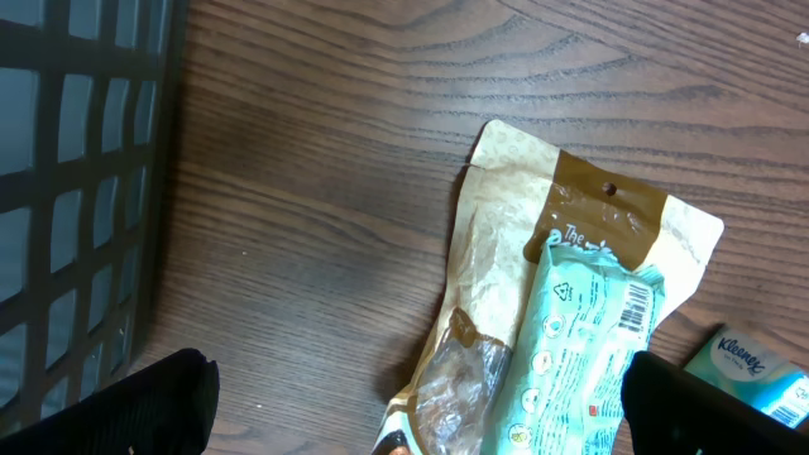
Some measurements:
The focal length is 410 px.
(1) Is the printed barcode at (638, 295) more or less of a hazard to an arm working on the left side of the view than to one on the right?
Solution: Less.
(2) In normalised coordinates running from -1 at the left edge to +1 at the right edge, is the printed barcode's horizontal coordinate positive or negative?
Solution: Positive.
